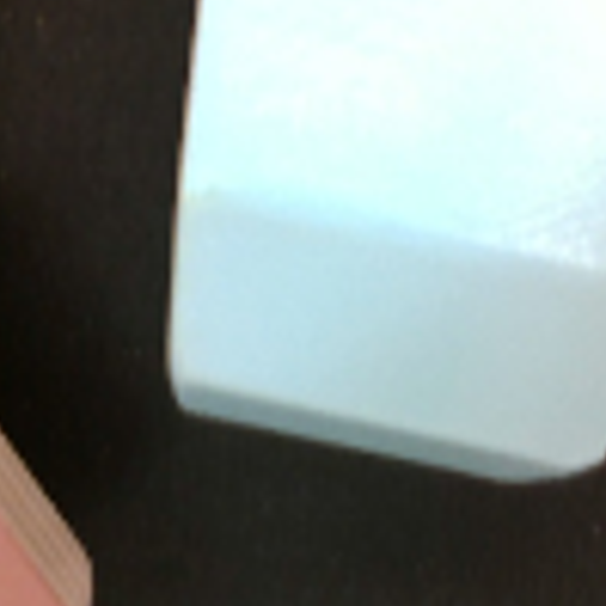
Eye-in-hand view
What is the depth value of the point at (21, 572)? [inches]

5.6 inches from the camera.

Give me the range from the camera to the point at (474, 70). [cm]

Roughly 7.6 centimetres from the viewpoint.

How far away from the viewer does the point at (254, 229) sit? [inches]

2.8 inches.

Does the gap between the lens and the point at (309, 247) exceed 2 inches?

Yes.

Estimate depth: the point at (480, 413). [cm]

I'd say 8.2 centimetres.

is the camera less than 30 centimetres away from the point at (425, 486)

Yes.

